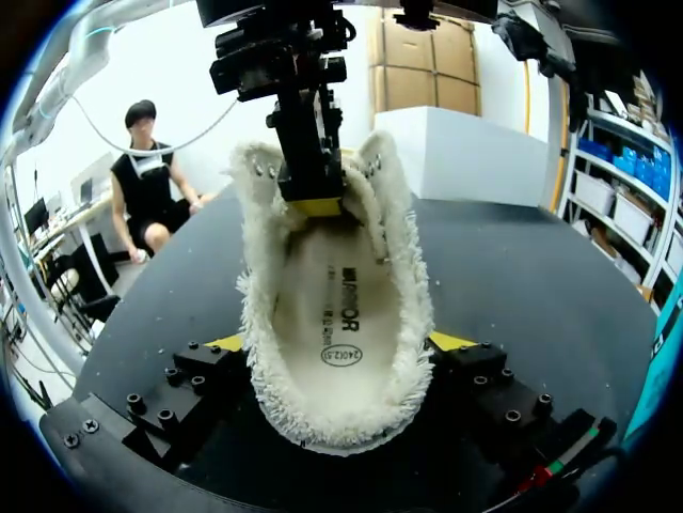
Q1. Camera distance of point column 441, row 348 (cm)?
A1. 7.8 cm

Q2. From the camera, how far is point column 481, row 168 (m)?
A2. 0.297 m

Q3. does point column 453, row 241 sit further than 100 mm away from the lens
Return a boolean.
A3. true

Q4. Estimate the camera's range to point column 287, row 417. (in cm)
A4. 6.1 cm

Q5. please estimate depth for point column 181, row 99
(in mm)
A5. 1097 mm

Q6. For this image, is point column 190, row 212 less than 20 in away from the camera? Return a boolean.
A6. false

